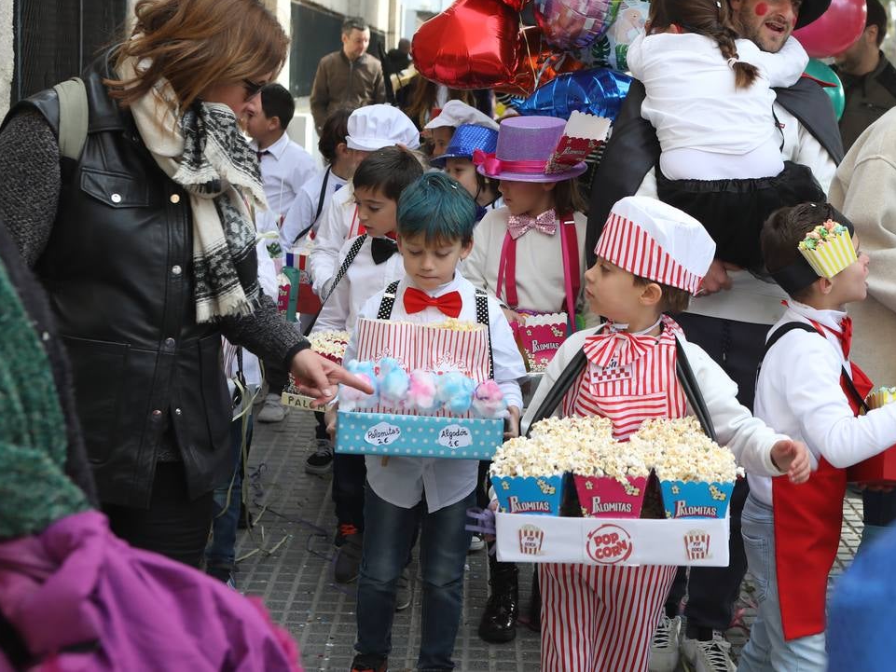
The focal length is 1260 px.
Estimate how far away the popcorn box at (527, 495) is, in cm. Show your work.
Opposite edges: (492, 492), (564, 489)
True size ≈ 16.7 cm
Size in the image = √((564 − 492)² + (492 − 489)²) = 72 px
Distance = focal length × true size ÷ size in the image = 1260 × 16.7 ÷ 72 = 292.2 cm
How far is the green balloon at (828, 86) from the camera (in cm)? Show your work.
Opposite edges: (810, 59), (844, 108)
True size ≈ 26.2 cm
Size in the image = √((844 − 810)² + (108 − 59)²) = 60 px
Distance = focal length × true size ÷ size in the image = 1260 × 26.2 ÷ 60 = 550.2 cm
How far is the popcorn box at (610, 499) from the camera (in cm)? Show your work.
Opposite edges: (575, 489), (646, 491)
True size ≈ 16.4 cm
Size in the image = √((646 − 575)² + (491 − 489)²) = 71 px
Distance = focal length × true size ÷ size in the image = 1260 × 16.4 ÷ 71 = 291.0 cm
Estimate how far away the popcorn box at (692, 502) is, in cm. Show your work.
Opposite edges: (660, 490), (733, 490)
True size ≈ 17.1 cm
Size in the image = 733 − 660 = 73 px
Distance = focal length × true size ÷ size in the image = 1260 × 17.1 ÷ 73 = 295.2 cm
